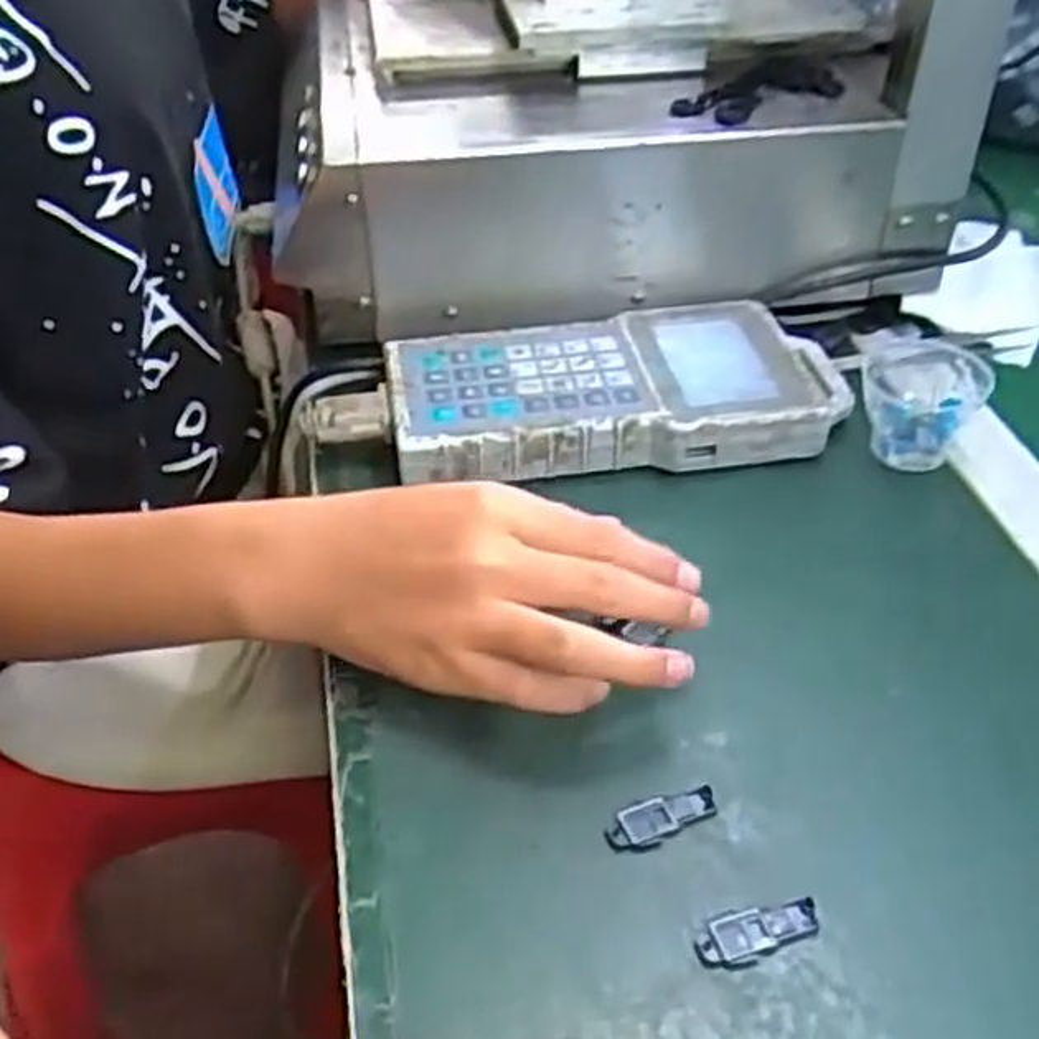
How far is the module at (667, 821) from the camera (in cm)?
37.4
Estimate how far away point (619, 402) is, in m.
0.54
